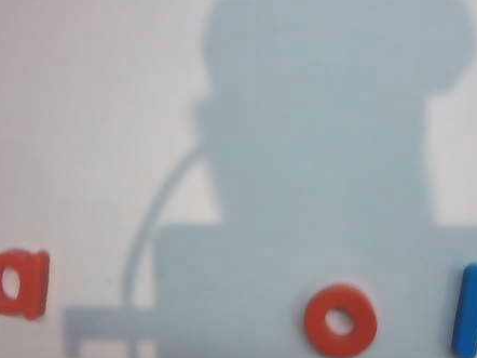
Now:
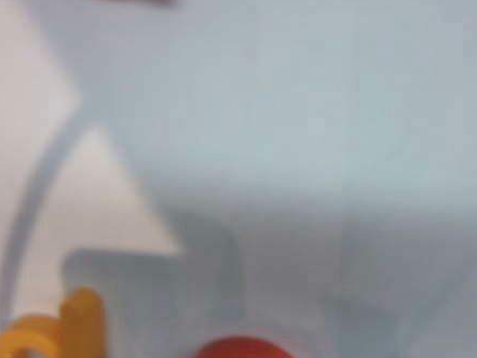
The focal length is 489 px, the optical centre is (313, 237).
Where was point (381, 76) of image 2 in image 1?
[143, 344]
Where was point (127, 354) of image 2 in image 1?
out of view
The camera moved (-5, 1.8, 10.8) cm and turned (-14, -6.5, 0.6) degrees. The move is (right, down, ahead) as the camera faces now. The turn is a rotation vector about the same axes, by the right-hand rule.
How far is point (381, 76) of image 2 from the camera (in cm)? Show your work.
In image 1: (143, 344)
Lens distortion: small
Corrected for the turn = (143, 344) rotated by (14, 6.5, -0.6) degrees = (207, 223)
Shift in x = 207 - 381 = -174 px
Pixels from centre = 207 - 313 = -106 px
Depth = (focal length * move right - pixels from centre * move ahead) / shift = (489 * (-5) - (-106) * 10.8) / (-174) = (-2445 - (-1144.8)) / (-174) = -1300.2 / (-174) = 7.5 cm
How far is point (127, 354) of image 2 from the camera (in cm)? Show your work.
In image 1: out of view, so can't triangulate
Estimated depth ~ 10.1 cm
